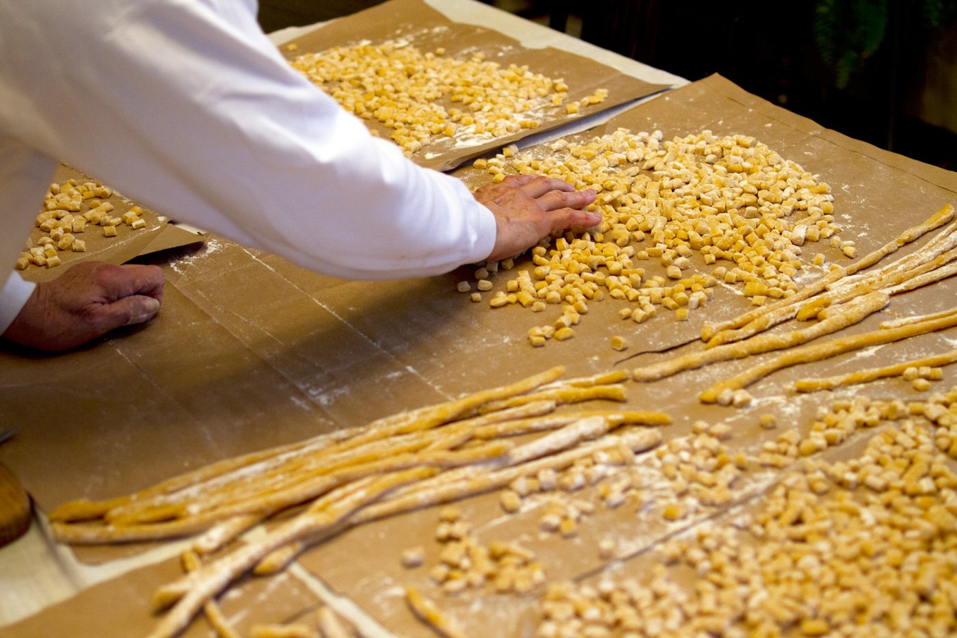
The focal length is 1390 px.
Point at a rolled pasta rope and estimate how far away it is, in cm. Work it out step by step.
Location: (277, 459)
Endpoints: (55, 520), (560, 370)
Apparent size = sqrt((560 - 55)^2 + (520 - 370)^2) = 527 px
Real size: about 54.1 cm
Depth = focal length * real size / apparent size = 1390 * 54.1 / 527 = 142.7 cm
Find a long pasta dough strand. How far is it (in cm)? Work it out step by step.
Location: (763, 340)
Endpoints: (634, 379), (886, 303)
Apparent size = sqrt((886 - 634)^2 + (379 - 303)^2) = 263 px
Real size: about 29.9 cm
Depth = focal length * real size / apparent size = 1390 * 29.9 / 263 = 158.0 cm
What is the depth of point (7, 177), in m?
1.490
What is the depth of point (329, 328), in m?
1.628
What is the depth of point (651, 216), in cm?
180.2
